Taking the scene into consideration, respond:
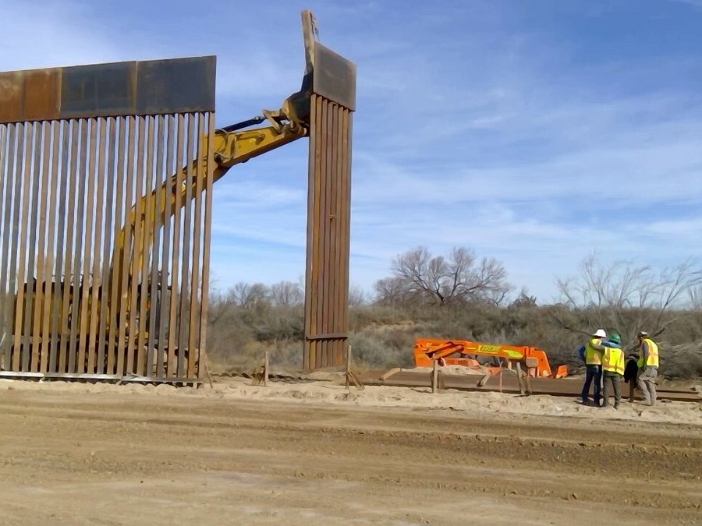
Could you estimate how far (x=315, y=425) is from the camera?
1393 cm

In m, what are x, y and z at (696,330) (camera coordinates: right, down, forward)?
(11.77, 2.31, 27.92)

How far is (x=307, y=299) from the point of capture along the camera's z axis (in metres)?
20.5

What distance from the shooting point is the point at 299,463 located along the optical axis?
10676 millimetres

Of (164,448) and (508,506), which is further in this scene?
(164,448)

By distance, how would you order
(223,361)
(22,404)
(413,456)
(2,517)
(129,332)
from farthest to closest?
(223,361) > (129,332) > (22,404) > (413,456) > (2,517)

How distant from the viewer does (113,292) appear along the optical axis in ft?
67.2

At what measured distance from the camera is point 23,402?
17215mm

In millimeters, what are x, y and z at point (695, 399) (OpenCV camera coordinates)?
(7442, 2950, 17701)

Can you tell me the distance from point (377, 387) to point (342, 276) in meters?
3.61

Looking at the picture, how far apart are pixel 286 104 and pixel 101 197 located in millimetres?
5192

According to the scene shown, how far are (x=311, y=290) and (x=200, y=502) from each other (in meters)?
12.0

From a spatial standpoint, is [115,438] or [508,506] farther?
[115,438]

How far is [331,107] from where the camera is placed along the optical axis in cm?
2139

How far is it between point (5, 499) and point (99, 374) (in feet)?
40.3

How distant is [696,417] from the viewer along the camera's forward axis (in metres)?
15.3

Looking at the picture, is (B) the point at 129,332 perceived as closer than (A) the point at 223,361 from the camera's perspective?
Yes

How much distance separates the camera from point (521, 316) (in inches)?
1454

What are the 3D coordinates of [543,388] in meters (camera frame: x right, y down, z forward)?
(4.33, 2.83, 18.55)

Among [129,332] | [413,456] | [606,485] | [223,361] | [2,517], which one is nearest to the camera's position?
[2,517]

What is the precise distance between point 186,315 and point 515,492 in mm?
12473

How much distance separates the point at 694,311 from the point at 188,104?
19.8 m

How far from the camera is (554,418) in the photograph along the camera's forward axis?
49.8 ft
